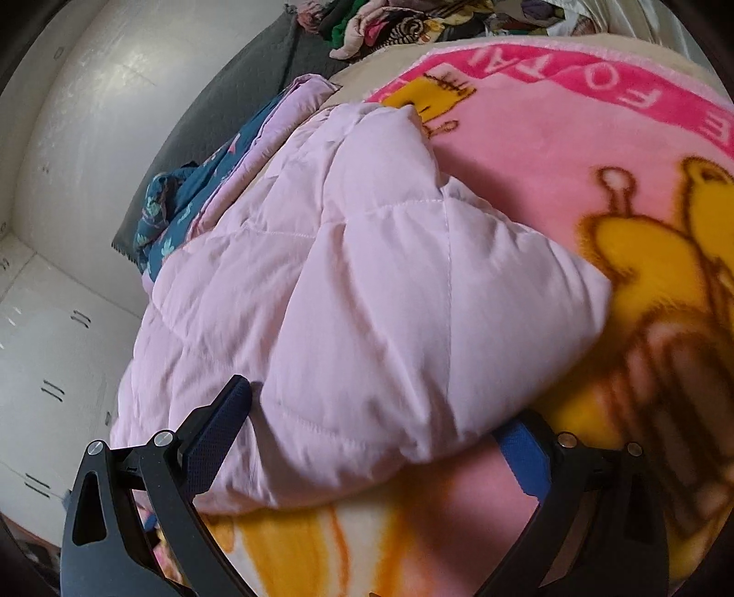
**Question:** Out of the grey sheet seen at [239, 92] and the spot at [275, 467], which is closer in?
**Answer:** Going with the spot at [275, 467].

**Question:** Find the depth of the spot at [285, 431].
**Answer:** 9.6 centimetres or so.

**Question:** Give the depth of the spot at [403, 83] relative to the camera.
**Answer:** Roughly 36.9 centimetres from the viewpoint.

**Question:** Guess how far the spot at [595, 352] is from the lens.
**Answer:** About 8.0 centimetres.

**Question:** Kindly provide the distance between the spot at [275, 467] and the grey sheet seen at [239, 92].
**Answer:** Close to 197.0 centimetres.

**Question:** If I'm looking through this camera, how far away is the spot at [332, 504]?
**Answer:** That's 12.8 centimetres.

